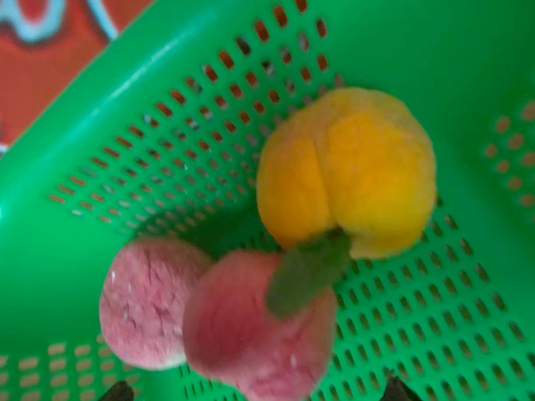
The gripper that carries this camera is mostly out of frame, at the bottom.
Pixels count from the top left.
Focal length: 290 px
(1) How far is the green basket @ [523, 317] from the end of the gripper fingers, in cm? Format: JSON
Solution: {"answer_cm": 10.6}
